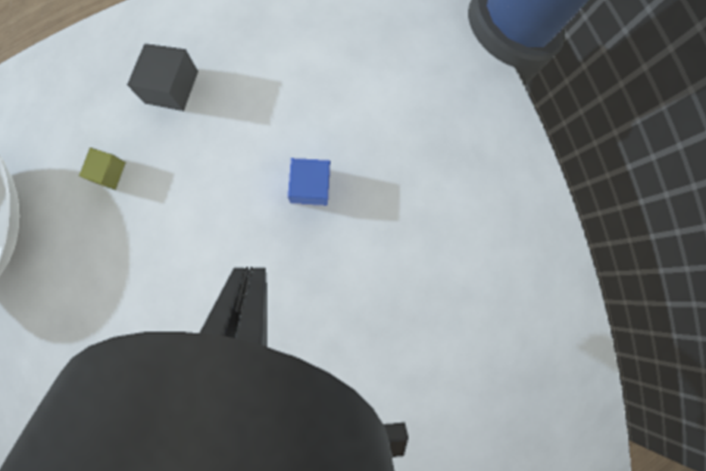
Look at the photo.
1. The spot at pixel column 227, row 15 is to the right of the end effector, true? (yes/no)
No
2. How far should the hand move laterally to line up with the cube at column 309, row 181? Tell me briefly.
Maybe 26 millimeters to the right.
3. lateral/vertical alignment correction for the block at column 163, row 77
Reply in plain English.
77 millimeters to the left and 77 millimeters up to line up with the block at column 163, row 77.
4. Which vertical way does the arm shift, in its camera's picture, to aim straight at the cube at column 102, row 168? Tell me briefly.
Up, as the camera sees it.
5. I'm teleoperating. How do I nudge the gripper in its own frame to get to the spot at pixel column 572, row 387? Reply in plain English.
236 millimeters to the right, 142 millimeters down and 45 millimeters forward to reach the spot at pixel column 572, row 387.
6. wrist cam says up or down from the tool axis for the spot at pixel column 227, row 15? Tell me briefly.
Up in the wrist-cam view.
7. Tell me if the cube at column 102, row 168 is further right than the fingers. (yes/no)
No
